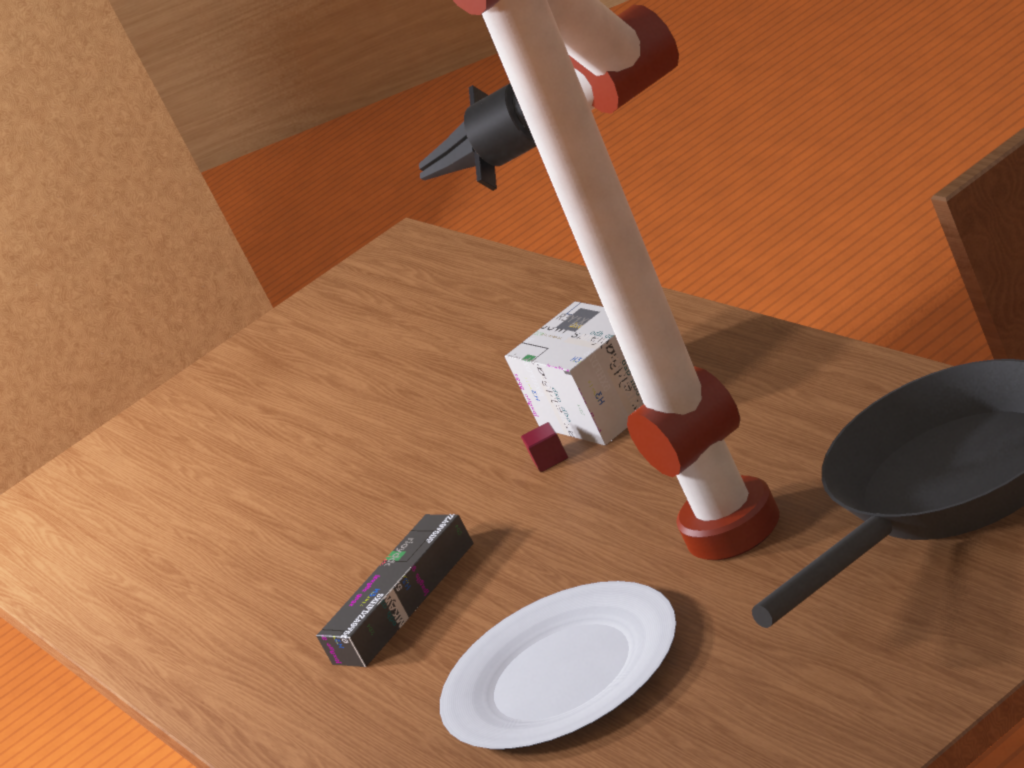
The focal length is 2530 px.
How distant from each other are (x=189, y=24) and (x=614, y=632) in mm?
3796

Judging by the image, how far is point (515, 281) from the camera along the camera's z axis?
309.8cm

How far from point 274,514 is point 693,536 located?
648mm

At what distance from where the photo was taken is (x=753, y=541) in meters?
2.343

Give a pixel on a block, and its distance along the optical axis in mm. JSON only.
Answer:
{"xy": [544, 447], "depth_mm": 2640}

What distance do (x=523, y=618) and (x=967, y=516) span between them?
443 millimetres

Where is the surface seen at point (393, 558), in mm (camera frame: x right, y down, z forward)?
(-119, 176, 2543)

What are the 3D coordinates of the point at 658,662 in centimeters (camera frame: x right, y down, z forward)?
(12.9, 24.5, 222.7)

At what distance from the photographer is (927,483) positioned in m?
2.312

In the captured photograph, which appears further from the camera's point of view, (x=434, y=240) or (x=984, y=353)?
(x=984, y=353)

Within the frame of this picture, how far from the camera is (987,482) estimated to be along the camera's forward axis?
227.1 centimetres

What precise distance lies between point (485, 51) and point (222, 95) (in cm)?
63.1

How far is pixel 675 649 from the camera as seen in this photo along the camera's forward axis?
7.420 feet

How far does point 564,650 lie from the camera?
2330mm

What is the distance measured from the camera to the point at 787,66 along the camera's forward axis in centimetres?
505.7

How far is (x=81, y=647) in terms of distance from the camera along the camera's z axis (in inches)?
108.40

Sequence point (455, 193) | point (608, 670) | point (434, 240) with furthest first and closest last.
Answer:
1. point (455, 193)
2. point (434, 240)
3. point (608, 670)

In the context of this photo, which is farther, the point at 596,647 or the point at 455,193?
the point at 455,193
